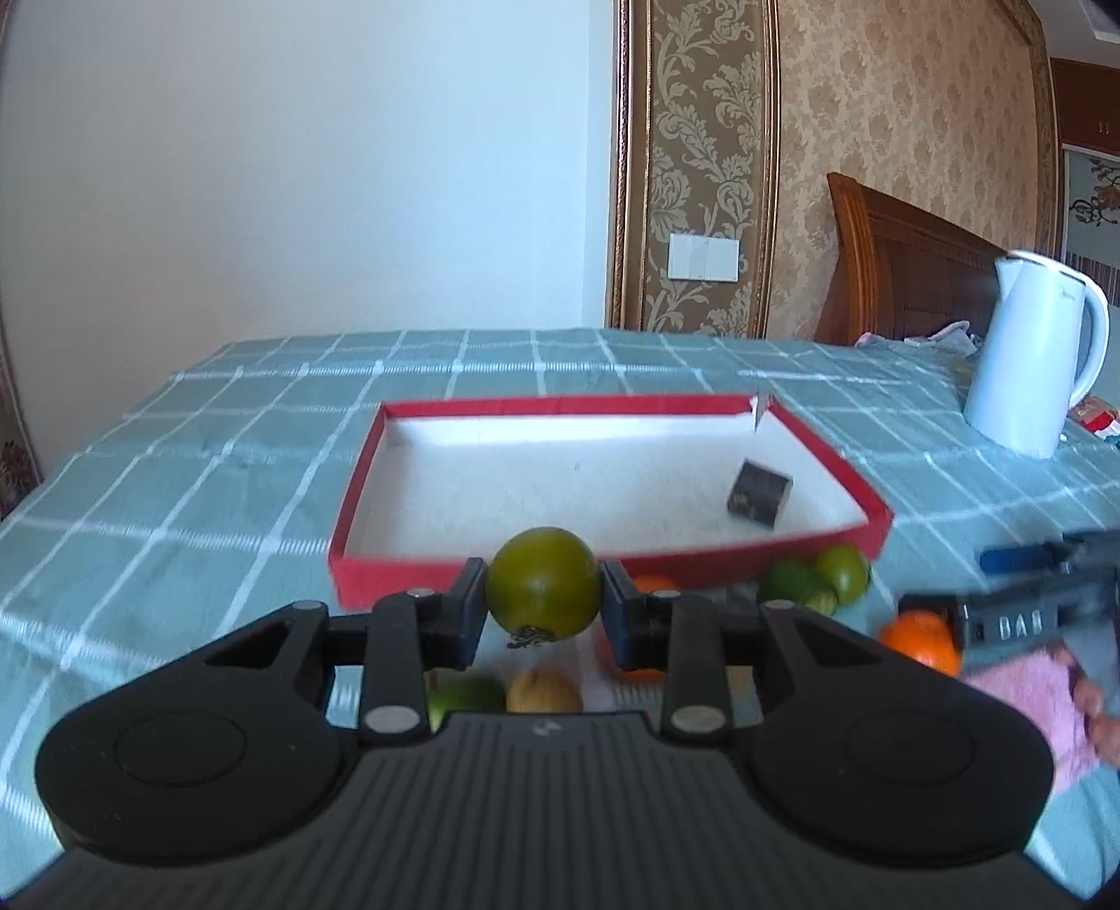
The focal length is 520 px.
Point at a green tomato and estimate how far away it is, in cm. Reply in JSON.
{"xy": [544, 583], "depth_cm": 13.1}
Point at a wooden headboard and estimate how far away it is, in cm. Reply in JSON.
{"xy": [904, 260], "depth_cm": 109.7}
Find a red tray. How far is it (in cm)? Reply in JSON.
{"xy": [393, 568], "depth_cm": 21.8}
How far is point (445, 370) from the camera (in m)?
0.55
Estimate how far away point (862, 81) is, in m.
0.94
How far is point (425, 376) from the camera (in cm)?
53.7
